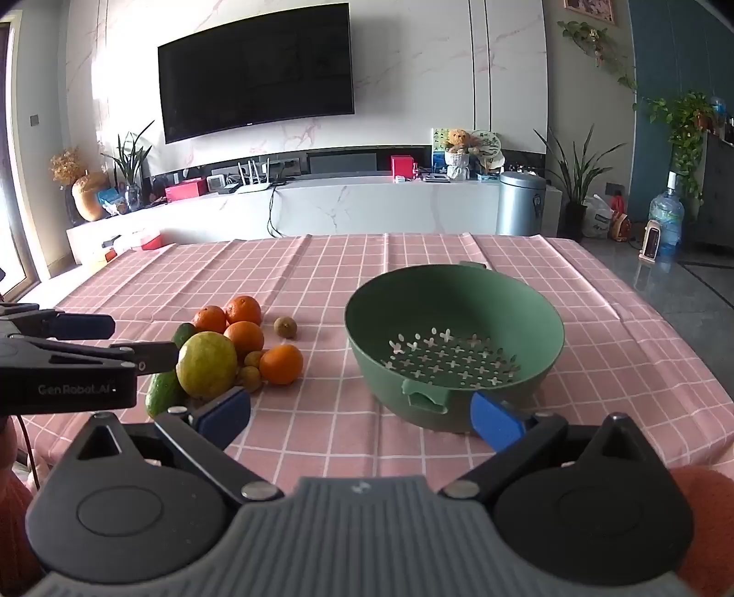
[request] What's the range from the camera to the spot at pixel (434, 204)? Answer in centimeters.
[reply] 177.5 cm, roughly.
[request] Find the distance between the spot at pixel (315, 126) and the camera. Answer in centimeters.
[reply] I'd say 180.5 cm.
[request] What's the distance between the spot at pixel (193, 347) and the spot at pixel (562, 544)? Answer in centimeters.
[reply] Around 32.2 cm.
